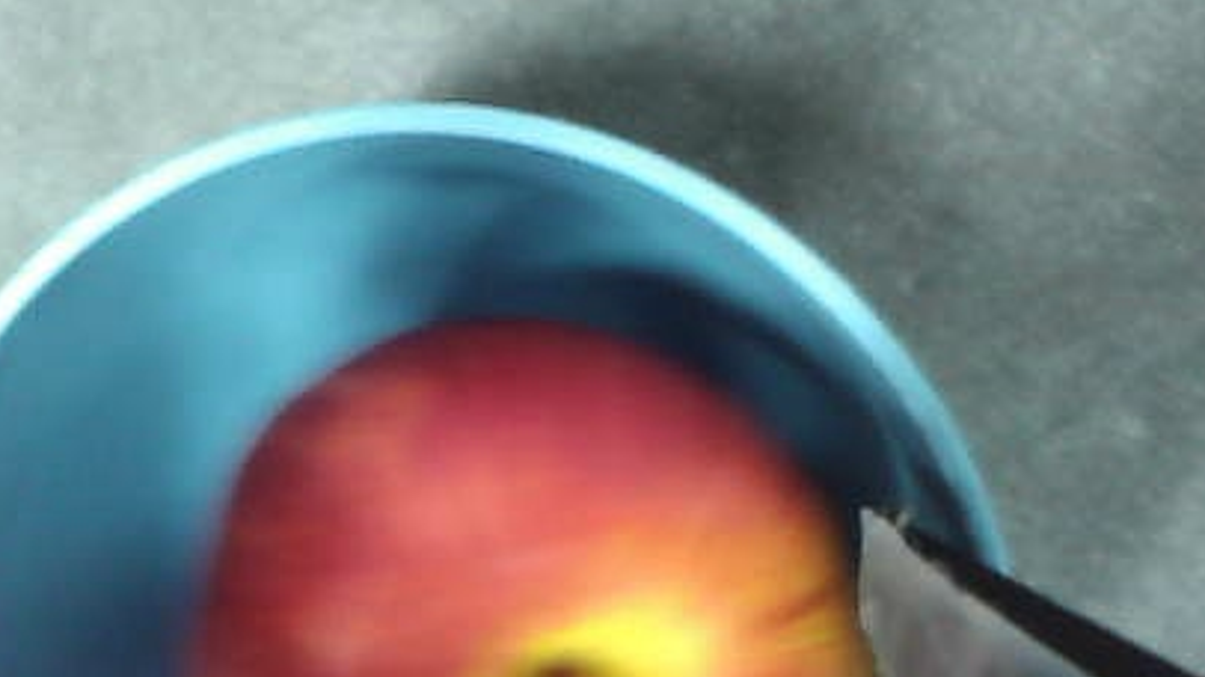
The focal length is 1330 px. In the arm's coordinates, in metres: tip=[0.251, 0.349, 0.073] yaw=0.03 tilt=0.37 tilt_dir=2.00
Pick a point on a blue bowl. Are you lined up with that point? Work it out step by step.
Blue bowl: at (96, 408)
Spot straight below the gripper: (419, 550)
Offset right in the image ≈ -0.045 m
Offset up in the image ≈ 0.010 m
Image right, in the arm's axes = (cos(yaw), sin(yaw)) = (cos(0.03), sin(0.03)) = (1.000, 0.030)
Image up, in the arm's axes = (-sin(yaw), cos(yaw)) = (-0.030, 1.000)
Move = offset right × image right + offset up × image up = -0.045 × (1.000, 0.030) + 0.010 × (-0.030, 1.000) = (-0.045, 0.009) m
Goal = tip + move = (0.251, 0.349) + (-0.045, 0.009) = (0.206, 0.358) m
Distance to move = √((-0.045)² + 0.009²) = 0.046 m
Lined up (within 0.02 m)? 0.046 ≥ 0.02, so no
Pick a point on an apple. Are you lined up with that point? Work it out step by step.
Apple: at (526, 660)
Spot straight below the gripper: (419, 550)
Offset right in the image ≈ 0.011 m
Offset up in the image ≈ -0.009 m
Image right, in the arm's axes = (cos(yaw), sin(yaw)) = (cos(0.03), sin(0.03)) = (1.000, 0.030)
Image up, in the arm's axes = (-sin(yaw), cos(yaw)) = (-0.030, 1.000)
Move = offset right × image right + offset up × image up = 0.011 × (1.000, 0.030) + (-0.009) × (-0.030, 1.000) = (0.011, -0.009) m
Goal = tip + move = (0.251, 0.349) + (0.011, -0.009) = (0.262, 0.340) m
Distance to move = √(0.011² + (-0.009)²) = 0.014 m
Lined up (within 0.02 m)? 0.014 < 0.02, so yes
